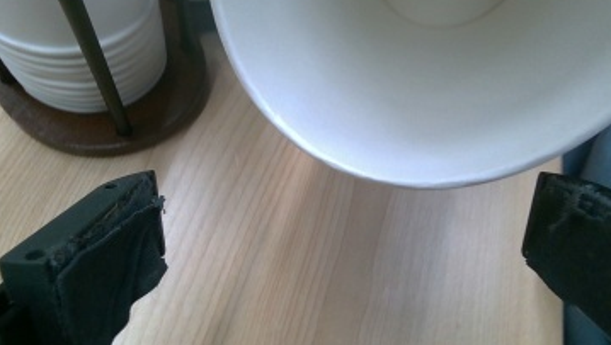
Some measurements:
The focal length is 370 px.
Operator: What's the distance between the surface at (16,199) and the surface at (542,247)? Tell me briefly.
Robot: 211 millimetres
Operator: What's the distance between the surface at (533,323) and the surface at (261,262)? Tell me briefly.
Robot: 155 millimetres
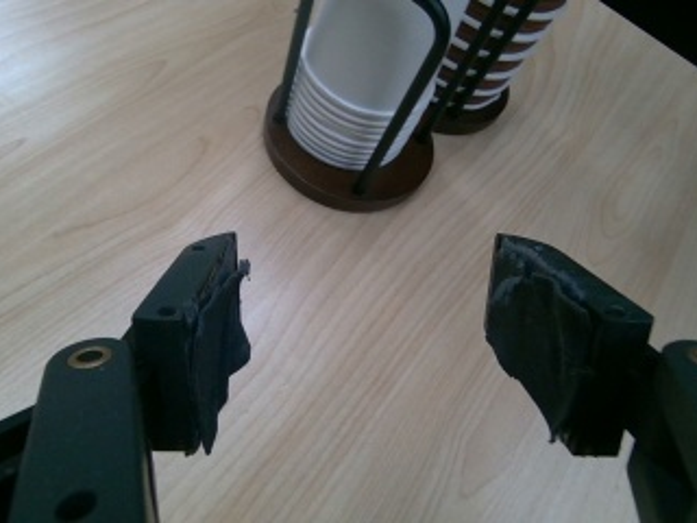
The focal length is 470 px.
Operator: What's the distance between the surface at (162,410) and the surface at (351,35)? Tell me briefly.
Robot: 188 millimetres
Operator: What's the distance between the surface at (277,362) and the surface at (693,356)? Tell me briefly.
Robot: 176 millimetres
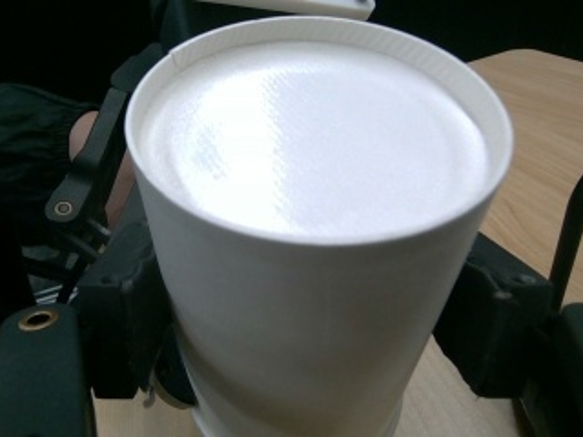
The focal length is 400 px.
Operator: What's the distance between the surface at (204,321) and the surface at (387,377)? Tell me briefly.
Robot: 35 millimetres
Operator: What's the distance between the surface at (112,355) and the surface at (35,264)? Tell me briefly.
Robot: 1248 millimetres
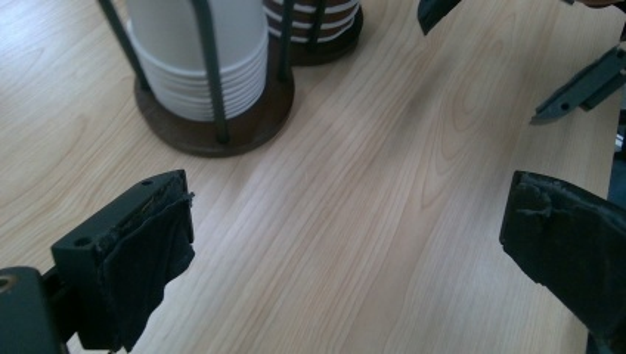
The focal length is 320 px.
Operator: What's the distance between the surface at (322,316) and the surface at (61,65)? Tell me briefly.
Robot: 242 millimetres
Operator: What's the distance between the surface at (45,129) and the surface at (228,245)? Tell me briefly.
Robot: 139 millimetres
